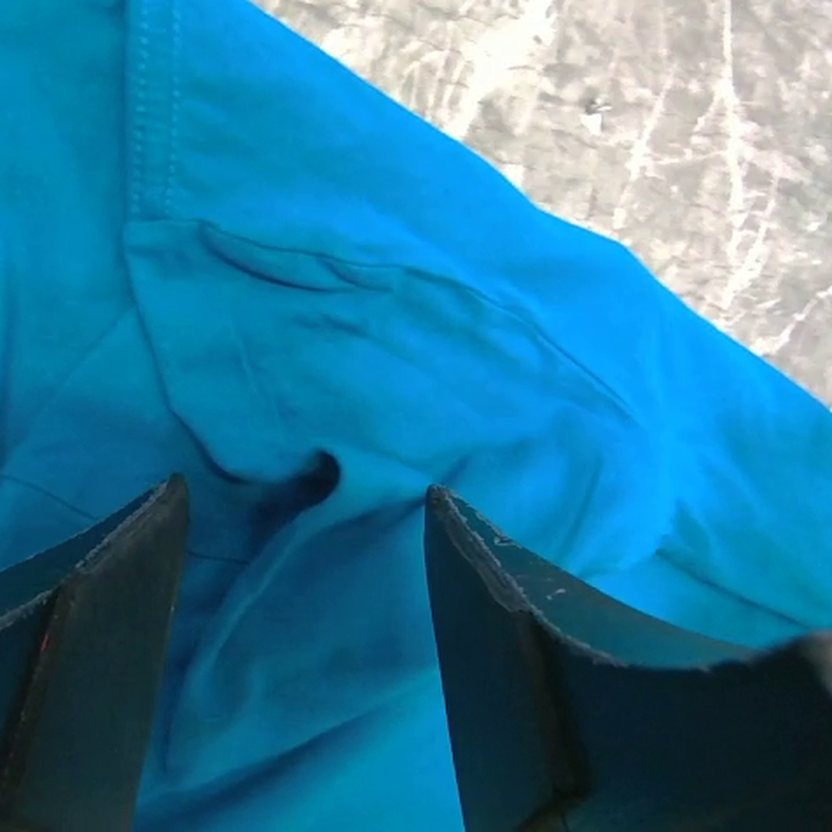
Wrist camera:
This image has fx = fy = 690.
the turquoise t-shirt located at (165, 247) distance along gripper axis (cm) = 5.2
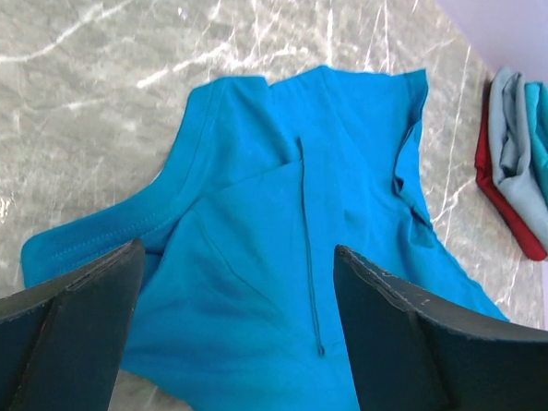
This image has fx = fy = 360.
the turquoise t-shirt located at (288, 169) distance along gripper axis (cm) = 11.8
